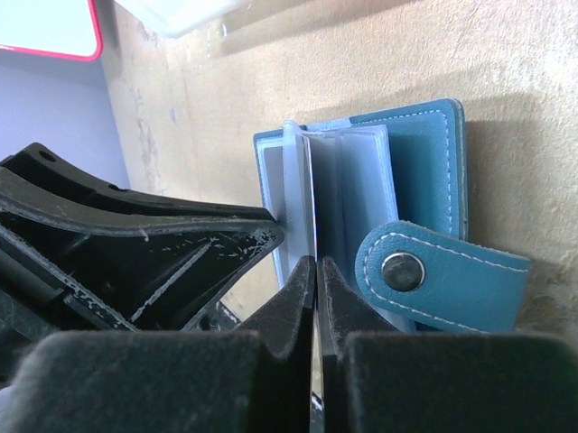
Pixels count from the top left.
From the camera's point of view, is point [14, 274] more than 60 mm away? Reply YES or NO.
YES

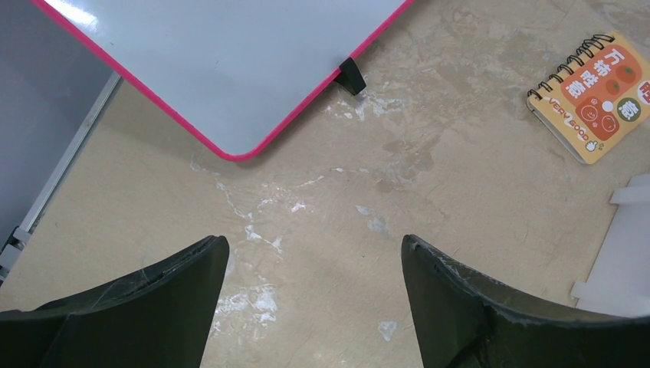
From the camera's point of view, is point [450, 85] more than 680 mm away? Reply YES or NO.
NO

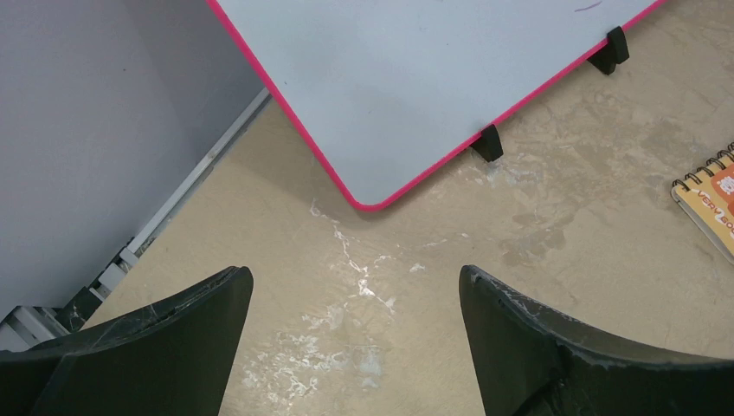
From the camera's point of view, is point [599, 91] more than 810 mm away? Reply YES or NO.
NO

